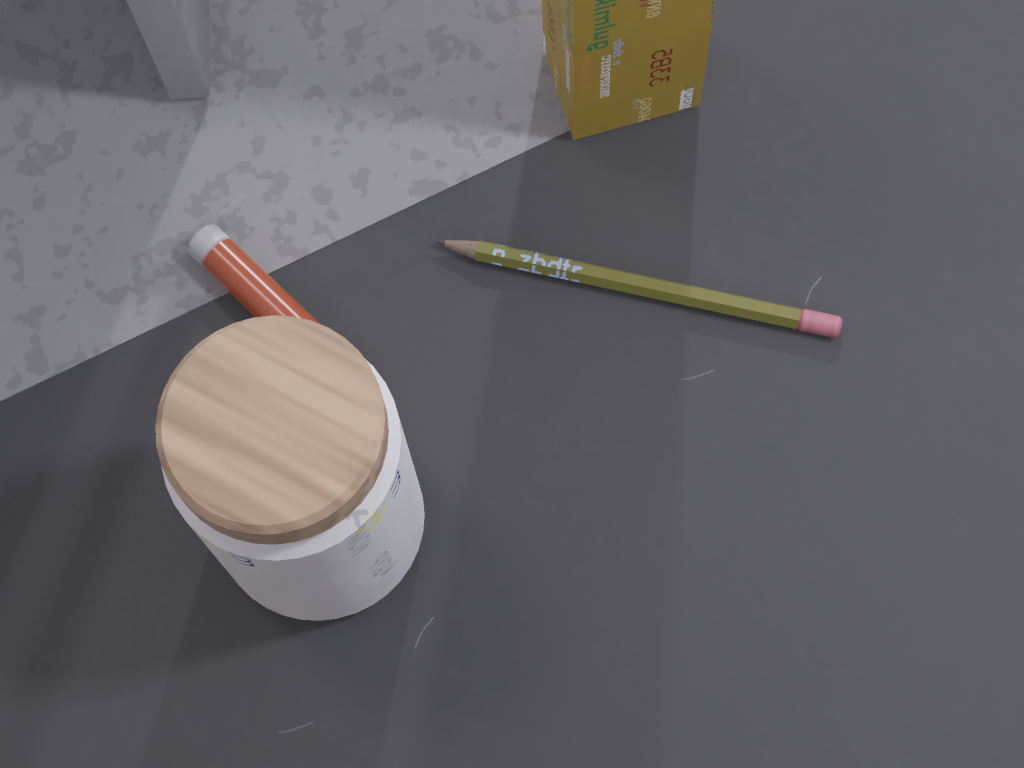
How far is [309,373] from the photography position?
46.6cm

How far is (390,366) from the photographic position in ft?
1.91

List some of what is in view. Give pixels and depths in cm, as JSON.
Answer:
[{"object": "jar", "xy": [292, 466], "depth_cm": 45.7}]

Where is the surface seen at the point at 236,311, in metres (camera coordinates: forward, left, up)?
(0.589, 0.094, 0.025)

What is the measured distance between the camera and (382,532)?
0.49 meters

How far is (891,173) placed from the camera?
599 millimetres

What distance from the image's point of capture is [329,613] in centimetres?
53.9

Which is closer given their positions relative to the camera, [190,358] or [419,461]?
[190,358]

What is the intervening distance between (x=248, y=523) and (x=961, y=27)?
1.074ft

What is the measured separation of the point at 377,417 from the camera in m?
0.46

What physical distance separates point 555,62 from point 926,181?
0.14 m

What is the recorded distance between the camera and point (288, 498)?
1.490ft

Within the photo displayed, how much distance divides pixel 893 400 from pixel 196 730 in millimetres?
250

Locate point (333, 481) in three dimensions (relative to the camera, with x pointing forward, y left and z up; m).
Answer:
(0.455, 0.047, -0.026)

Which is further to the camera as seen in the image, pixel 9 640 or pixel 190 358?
pixel 9 640

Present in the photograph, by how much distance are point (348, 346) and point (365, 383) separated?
0.01 m

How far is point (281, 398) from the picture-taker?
46.3cm

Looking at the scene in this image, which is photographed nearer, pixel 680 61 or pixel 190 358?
pixel 190 358
